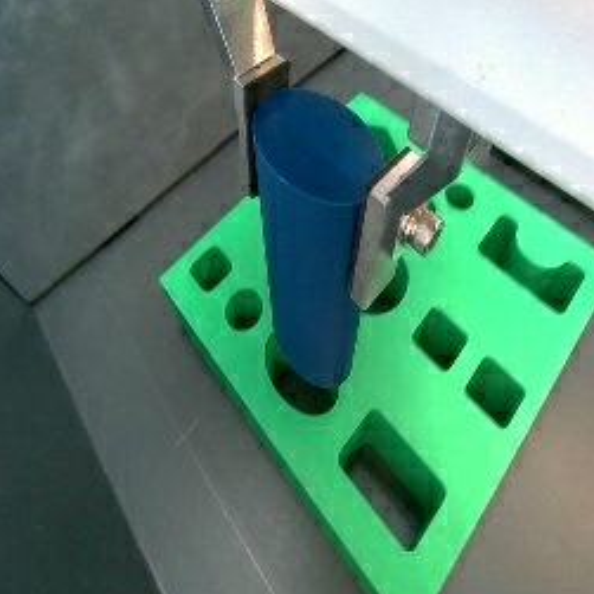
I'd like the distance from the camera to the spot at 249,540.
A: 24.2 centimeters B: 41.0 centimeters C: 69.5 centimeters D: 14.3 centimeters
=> A: 24.2 centimeters
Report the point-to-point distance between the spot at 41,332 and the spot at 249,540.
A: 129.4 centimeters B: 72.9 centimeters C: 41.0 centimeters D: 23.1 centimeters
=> D: 23.1 centimeters
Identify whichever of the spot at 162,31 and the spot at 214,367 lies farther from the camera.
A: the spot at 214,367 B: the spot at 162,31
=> B: the spot at 162,31
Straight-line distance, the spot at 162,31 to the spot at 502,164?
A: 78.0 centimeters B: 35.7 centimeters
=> B: 35.7 centimeters
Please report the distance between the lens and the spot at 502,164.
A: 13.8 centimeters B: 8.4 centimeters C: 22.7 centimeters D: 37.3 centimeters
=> D: 37.3 centimeters
